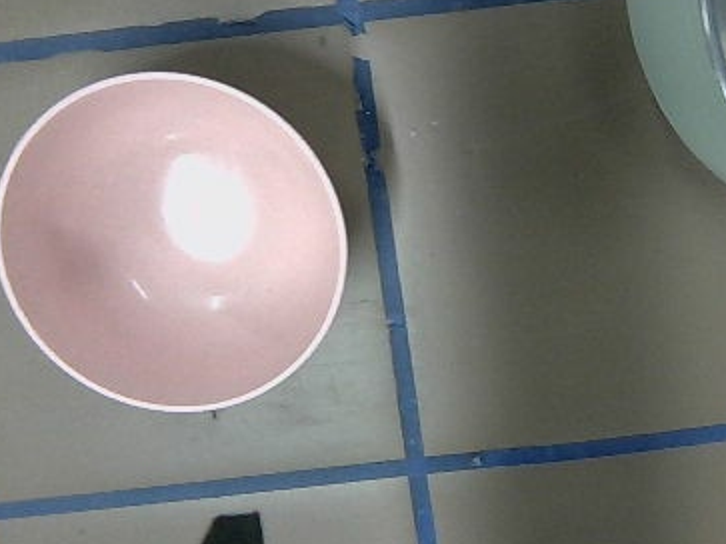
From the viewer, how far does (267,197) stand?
45.9cm

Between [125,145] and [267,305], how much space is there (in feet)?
0.33

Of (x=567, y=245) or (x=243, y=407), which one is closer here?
(x=567, y=245)

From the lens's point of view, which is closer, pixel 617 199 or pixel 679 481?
pixel 617 199

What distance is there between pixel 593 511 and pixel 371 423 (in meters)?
0.13

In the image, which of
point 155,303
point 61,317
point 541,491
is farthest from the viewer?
point 541,491

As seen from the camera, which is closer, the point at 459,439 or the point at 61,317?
the point at 61,317

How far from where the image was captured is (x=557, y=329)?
1.557 feet

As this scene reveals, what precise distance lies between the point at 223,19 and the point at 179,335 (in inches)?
5.99

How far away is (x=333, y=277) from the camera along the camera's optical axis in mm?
424

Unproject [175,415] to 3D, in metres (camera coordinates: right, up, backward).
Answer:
(-0.097, -0.074, -0.506)

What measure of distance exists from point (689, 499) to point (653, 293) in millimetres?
120

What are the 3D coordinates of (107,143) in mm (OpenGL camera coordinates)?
(-113, 58, -421)

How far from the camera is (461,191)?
1.504 feet

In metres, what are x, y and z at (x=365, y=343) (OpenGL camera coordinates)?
(0.001, -0.037, -0.486)

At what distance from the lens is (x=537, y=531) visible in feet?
1.67

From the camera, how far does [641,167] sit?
44.7 centimetres

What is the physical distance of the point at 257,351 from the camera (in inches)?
17.69

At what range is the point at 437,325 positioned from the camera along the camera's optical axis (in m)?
0.48

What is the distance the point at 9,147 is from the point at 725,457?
0.40m

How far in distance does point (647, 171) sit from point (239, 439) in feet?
0.83

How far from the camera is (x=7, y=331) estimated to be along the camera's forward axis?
50.0cm

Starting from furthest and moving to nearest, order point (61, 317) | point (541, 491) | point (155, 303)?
point (541, 491)
point (155, 303)
point (61, 317)
